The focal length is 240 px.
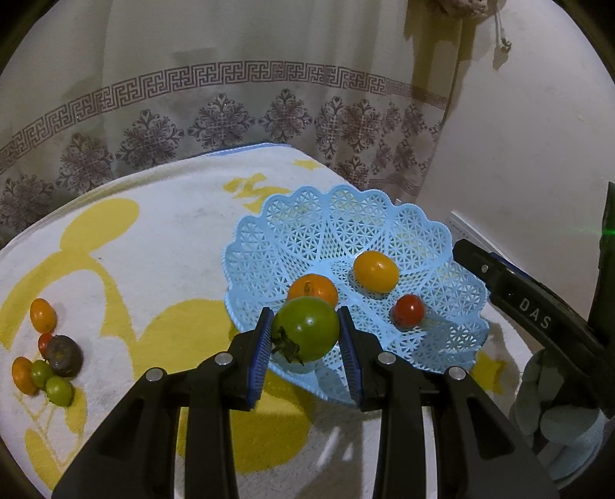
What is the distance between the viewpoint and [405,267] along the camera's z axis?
0.23 metres

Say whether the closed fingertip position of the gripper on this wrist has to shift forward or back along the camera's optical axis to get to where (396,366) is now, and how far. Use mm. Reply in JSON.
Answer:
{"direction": "back", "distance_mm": 61}

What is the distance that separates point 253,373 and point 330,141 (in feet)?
1.67

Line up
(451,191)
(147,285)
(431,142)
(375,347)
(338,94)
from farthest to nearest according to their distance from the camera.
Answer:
(451,191) → (431,142) → (338,94) → (147,285) → (375,347)

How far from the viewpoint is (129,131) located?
30.3cm

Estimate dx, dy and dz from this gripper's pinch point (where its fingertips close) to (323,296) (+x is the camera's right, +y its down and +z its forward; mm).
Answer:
(13, -4, 41)

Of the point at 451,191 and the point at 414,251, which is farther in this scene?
the point at 451,191

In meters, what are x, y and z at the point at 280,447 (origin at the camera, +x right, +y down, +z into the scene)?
(-0.017, 0.133, 0.121)

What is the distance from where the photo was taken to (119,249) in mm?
219

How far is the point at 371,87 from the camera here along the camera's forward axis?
1.456ft

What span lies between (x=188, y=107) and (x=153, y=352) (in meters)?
0.43

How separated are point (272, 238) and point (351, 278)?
0.274ft

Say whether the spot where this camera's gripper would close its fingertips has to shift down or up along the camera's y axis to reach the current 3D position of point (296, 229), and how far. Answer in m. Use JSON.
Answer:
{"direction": "up", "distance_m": 0.059}

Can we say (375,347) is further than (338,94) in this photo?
No

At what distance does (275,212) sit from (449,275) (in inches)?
7.01

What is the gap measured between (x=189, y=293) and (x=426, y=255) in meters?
0.23

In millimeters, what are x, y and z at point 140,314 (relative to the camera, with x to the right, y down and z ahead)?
(-151, 56, 176)

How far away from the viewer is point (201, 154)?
1.449ft

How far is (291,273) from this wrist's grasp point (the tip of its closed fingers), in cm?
8.9

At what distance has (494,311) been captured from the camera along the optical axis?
21.7cm

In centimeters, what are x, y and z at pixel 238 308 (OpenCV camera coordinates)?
(-4.0, 3.3, 13.6)

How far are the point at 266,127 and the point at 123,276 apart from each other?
0.43 m

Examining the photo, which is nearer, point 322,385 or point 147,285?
point 322,385

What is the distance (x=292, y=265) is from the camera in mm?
222

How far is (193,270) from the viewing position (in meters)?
0.22

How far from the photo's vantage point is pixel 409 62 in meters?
0.53

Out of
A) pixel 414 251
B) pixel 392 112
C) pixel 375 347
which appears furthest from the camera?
pixel 392 112
